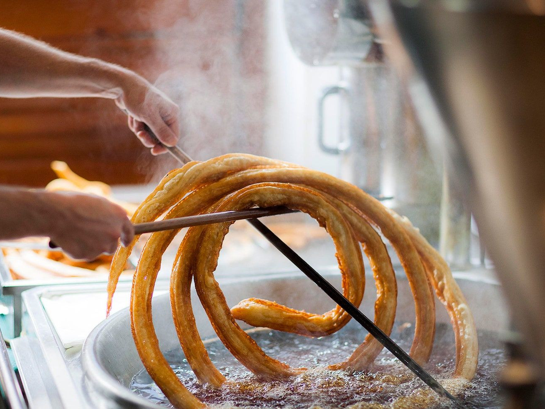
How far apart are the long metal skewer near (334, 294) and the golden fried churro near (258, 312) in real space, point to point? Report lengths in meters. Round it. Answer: 0.12 meters
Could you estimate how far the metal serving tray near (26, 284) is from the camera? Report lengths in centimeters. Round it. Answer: 161 centimeters
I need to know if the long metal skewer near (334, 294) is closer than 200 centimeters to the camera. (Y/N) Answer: Y
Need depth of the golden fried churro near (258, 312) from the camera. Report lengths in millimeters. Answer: 1292 millimeters
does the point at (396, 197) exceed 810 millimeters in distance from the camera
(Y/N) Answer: Y
